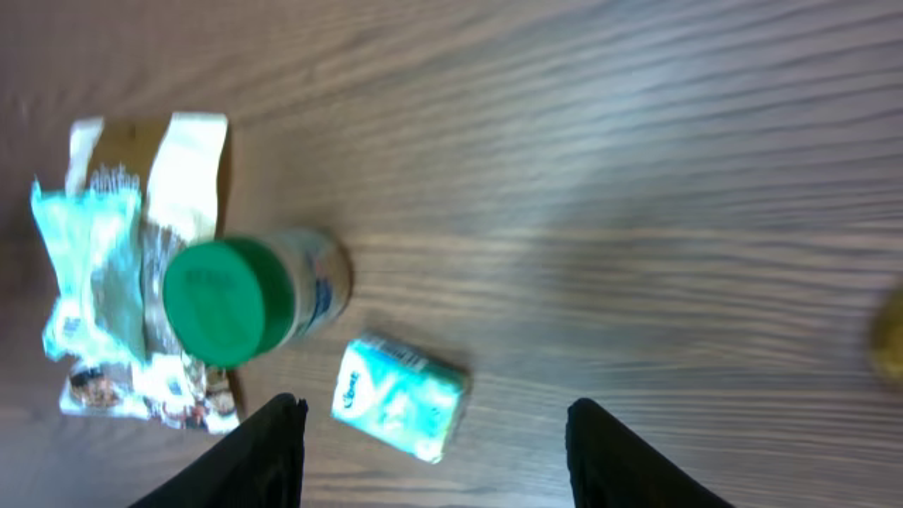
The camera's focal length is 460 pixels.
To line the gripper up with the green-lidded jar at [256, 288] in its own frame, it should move 3.6 in to the left and 1.4 in down.
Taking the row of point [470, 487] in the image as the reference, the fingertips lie above it.
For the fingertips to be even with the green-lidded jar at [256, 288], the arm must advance 4.6 in.
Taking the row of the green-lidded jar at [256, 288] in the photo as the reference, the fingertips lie below it.
